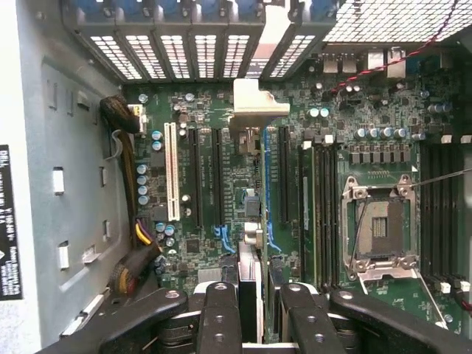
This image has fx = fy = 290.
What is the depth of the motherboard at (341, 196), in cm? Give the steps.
Real size ≈ 31.5 cm
Opposite edges: (139, 201), (460, 194)
Size in pixels = sqrt((460 - 139)^2 + (201 - 194)^2) = 321 px
Distance = focal length * real size / size in pixels = 290 * 31.5 / 321 = 28.5 cm
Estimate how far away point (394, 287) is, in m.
0.29
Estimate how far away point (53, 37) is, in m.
0.14
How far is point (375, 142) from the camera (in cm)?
28.1
